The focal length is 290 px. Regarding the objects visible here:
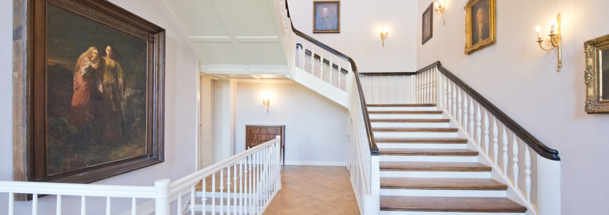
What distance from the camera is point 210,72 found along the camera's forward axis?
4.35m

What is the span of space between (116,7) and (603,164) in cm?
402

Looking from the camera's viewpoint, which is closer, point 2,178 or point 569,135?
point 2,178

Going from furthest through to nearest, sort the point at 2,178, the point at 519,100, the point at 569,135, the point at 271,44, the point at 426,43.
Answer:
the point at 426,43 → the point at 271,44 → the point at 519,100 → the point at 569,135 → the point at 2,178

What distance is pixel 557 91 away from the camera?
2.42 metres

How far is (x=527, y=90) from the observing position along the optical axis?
282 cm

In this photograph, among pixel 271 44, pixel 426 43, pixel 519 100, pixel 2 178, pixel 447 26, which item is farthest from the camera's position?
pixel 426 43

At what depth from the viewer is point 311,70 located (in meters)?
4.76

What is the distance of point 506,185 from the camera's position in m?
2.94

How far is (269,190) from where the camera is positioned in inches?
152

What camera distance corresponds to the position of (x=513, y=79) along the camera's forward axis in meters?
3.03

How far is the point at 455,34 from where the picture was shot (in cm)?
442

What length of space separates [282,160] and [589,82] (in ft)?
16.9

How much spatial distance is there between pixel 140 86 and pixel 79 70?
0.71 meters

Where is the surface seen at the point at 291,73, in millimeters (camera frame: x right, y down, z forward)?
(-207, -530, 4520)

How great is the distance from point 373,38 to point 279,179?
3.85 meters

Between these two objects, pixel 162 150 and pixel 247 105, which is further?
pixel 247 105

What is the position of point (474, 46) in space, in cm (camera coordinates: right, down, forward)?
(223, -80, 376)

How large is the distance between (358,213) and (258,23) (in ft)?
8.48

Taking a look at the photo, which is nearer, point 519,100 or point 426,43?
point 519,100

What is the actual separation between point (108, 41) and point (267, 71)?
2235 mm

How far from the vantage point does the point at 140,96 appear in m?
2.89

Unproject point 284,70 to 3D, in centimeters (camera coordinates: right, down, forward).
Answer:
(-30, -57, 442)
